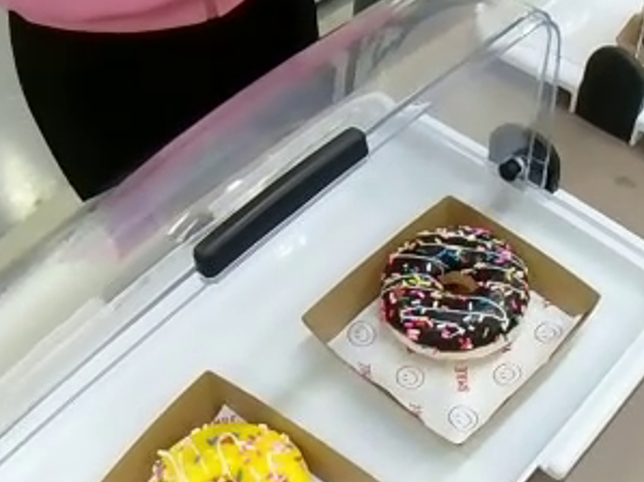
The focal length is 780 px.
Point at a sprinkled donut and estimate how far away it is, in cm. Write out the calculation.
Pixel: (455, 291)
Edges: (382, 291), (528, 291)
Size in pixels = 528 − 382 = 146 px
True size ≈ 9.1 cm
Depth = focal length × true size / size in pixels = 780 × 9.1 / 146 = 48.6 cm
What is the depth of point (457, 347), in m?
0.466
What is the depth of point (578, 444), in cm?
43.4
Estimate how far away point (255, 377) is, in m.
0.489
